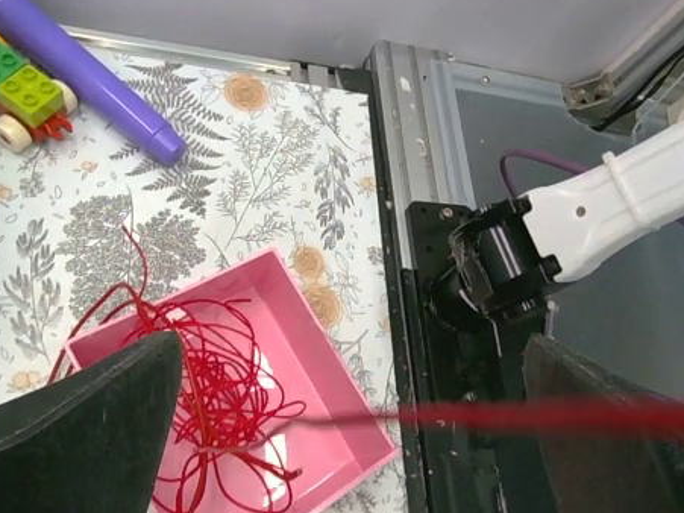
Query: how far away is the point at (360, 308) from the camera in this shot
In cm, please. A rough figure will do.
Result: About 51 centimetres
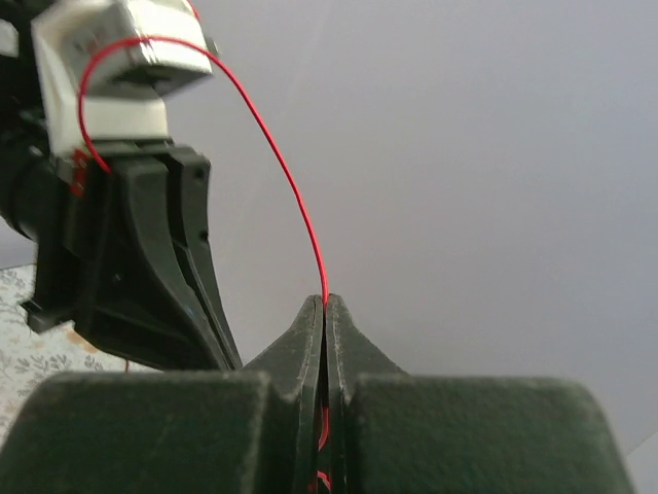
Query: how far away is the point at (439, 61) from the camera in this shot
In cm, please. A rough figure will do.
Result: About 67 centimetres
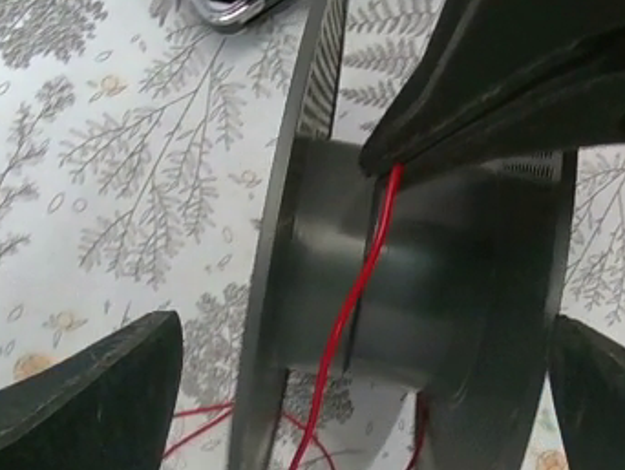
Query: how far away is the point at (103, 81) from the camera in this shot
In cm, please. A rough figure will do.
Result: About 36 centimetres
